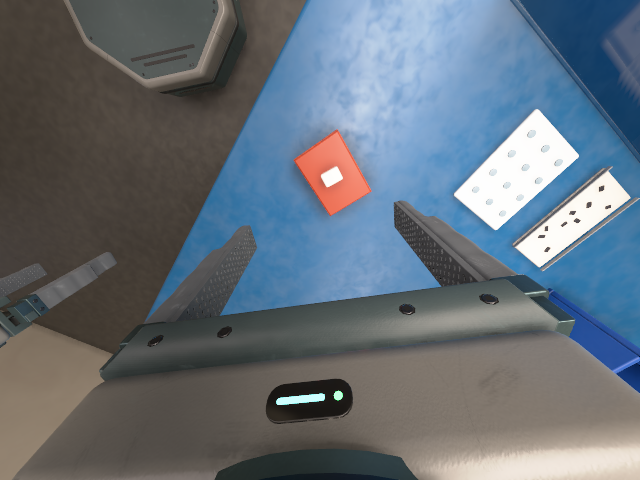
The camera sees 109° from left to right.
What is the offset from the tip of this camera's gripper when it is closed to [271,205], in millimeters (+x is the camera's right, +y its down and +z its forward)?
(-122, -72, 354)

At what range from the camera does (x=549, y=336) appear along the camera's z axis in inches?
2.12

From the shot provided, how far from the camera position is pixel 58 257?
1.495 metres

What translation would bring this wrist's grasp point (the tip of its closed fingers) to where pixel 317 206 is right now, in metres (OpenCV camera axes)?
(-0.008, -0.070, 0.354)

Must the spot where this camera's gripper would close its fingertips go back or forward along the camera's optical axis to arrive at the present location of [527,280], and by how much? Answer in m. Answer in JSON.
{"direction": "back", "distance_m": 0.123}

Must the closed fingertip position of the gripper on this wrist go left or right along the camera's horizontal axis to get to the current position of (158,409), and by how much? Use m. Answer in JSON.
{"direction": "left", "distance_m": 0.040}

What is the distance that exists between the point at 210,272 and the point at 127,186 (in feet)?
5.193

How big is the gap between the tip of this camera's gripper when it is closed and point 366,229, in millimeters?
397

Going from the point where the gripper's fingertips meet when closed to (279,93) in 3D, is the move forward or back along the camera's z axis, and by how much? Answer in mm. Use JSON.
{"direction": "forward", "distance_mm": 255}

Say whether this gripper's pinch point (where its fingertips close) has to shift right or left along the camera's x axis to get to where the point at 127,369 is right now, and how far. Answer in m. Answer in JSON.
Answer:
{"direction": "left", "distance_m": 0.059}

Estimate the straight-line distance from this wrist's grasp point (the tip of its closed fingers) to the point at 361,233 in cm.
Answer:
39.8

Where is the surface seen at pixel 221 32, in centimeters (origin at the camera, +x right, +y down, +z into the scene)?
(-35.3, -74.4, 81.6)

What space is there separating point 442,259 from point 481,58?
21.12 inches

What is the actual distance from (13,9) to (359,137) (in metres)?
1.669

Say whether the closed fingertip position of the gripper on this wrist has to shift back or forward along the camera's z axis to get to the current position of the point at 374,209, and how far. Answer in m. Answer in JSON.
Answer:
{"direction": "forward", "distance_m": 0.356}

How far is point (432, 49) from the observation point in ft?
1.414

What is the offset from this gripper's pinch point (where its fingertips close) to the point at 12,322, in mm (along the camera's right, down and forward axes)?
(-379, 114, 71)

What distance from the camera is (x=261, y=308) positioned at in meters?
0.700

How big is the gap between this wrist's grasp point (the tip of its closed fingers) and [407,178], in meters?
0.404

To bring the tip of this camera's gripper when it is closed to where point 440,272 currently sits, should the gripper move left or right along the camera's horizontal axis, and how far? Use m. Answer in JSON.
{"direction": "right", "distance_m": 0.063}
